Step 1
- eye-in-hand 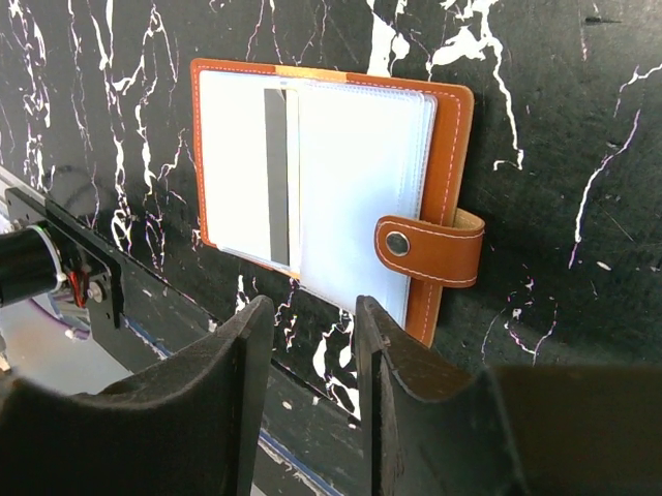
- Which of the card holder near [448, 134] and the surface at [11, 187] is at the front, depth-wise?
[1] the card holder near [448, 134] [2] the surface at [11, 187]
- [1] the card holder near [448, 134]
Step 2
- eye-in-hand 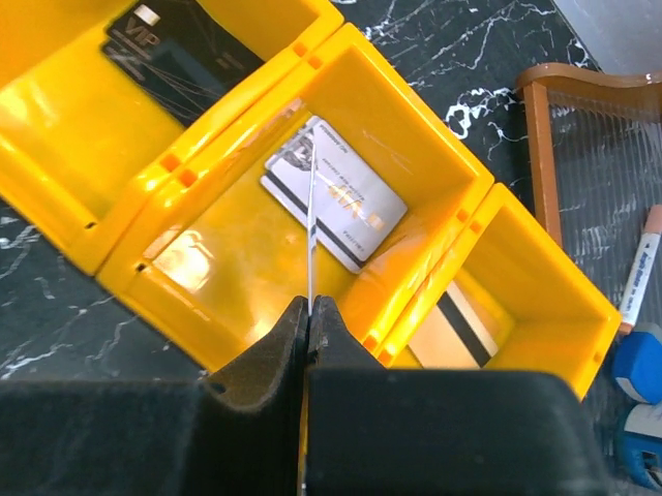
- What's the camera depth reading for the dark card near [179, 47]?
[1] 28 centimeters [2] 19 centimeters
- [1] 28 centimeters
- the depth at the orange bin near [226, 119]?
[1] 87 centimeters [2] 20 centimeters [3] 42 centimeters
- [2] 20 centimeters
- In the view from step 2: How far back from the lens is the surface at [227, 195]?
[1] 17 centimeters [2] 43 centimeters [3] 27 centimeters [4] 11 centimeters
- [3] 27 centimeters
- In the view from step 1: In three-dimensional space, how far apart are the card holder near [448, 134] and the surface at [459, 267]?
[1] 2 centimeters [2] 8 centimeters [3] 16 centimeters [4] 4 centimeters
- [4] 4 centimeters
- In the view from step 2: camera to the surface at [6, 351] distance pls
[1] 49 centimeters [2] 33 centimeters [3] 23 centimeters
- [3] 23 centimeters
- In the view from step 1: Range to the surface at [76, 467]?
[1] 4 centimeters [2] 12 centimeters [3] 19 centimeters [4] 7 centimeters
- [1] 4 centimeters
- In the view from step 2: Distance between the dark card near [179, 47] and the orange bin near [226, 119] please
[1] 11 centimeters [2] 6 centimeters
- [1] 11 centimeters
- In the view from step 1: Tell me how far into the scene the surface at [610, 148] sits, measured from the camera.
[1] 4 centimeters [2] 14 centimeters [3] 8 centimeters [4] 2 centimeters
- [2] 14 centimeters
